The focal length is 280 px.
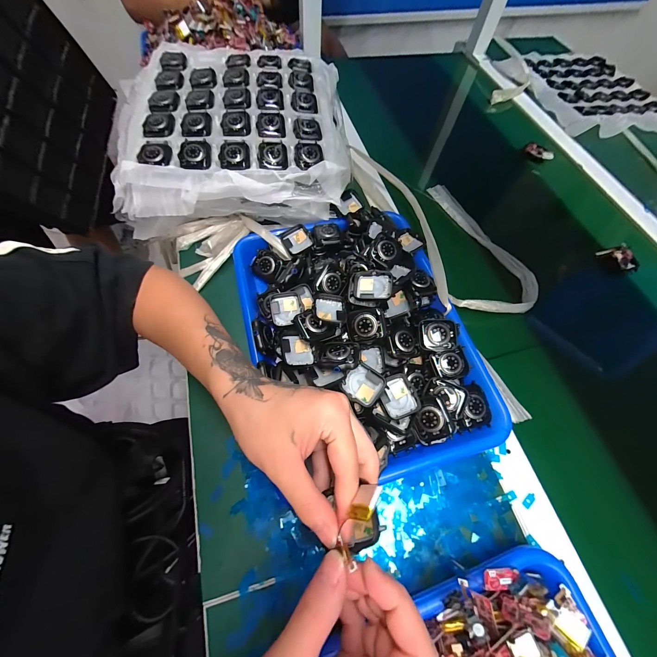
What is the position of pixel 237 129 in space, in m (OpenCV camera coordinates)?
(-0.123, -0.269, 0.378)

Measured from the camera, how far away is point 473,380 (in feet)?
1.015

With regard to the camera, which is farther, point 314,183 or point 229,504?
point 314,183

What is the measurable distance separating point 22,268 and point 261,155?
0.908 ft

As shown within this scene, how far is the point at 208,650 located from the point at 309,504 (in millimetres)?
177

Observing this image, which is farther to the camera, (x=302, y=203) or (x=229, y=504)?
(x=302, y=203)

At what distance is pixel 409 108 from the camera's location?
85.3cm

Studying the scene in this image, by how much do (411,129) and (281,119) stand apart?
701 millimetres

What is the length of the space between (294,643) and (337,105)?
670 mm

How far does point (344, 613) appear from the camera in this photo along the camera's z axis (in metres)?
0.181

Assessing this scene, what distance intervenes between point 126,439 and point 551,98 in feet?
3.342

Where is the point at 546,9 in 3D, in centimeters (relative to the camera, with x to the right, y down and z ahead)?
(82.9, -121.3, 106.8)

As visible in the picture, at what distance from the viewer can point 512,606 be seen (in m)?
0.218

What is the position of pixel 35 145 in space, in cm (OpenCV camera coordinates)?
(-53.4, -33.4, 51.1)

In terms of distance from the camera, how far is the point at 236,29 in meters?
0.564

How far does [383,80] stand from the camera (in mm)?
783

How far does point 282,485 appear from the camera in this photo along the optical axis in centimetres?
18.3

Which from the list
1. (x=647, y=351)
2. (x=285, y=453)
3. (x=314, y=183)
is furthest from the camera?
(x=647, y=351)

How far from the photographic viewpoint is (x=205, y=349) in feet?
0.782

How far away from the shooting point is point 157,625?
29.4cm

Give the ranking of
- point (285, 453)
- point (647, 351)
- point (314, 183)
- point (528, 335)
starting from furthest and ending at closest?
point (528, 335)
point (647, 351)
point (314, 183)
point (285, 453)

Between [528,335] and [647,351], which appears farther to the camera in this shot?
[528,335]

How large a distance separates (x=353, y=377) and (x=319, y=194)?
24.7 centimetres
